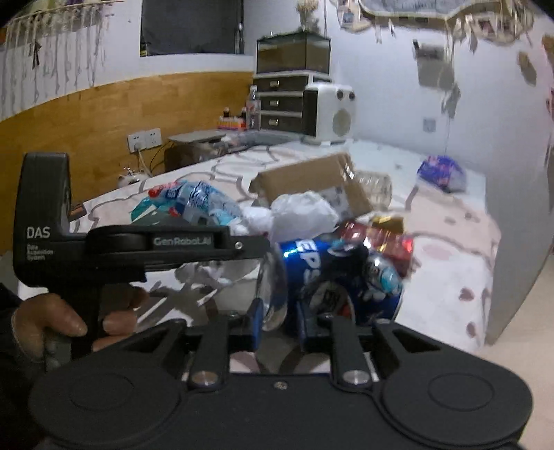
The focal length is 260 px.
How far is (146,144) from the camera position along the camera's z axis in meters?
1.042

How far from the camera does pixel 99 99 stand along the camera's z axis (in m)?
0.782

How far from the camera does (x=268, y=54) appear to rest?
97.1cm

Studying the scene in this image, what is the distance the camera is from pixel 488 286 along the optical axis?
25.2cm

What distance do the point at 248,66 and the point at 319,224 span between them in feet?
4.800

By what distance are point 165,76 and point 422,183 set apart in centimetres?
118.7

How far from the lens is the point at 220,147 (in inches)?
38.74

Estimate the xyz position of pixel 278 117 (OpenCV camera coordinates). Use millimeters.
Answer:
(-18, -546, 1057)

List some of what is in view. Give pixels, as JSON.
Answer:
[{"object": "blue can", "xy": [332, 277]}]

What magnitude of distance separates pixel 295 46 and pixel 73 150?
1054 millimetres

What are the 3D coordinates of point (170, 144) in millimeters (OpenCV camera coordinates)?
(-557, -478, 1129)

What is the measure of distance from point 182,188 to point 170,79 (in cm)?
105.8

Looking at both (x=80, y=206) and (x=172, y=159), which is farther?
(x=172, y=159)

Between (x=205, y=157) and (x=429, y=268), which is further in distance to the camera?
(x=205, y=157)

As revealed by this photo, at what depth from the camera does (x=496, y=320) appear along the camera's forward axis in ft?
2.857

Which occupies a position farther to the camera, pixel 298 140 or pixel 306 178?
pixel 298 140

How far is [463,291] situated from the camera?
9.25 inches

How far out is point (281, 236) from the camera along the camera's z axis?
0.225 metres
